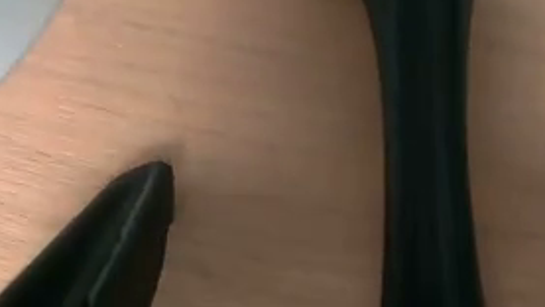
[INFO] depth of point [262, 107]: 0.15 m.
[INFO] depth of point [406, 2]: 0.14 m.
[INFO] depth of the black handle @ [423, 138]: 0.13 m.
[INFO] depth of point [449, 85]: 0.13 m.
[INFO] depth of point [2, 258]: 0.15 m.
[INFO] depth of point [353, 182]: 0.14 m.
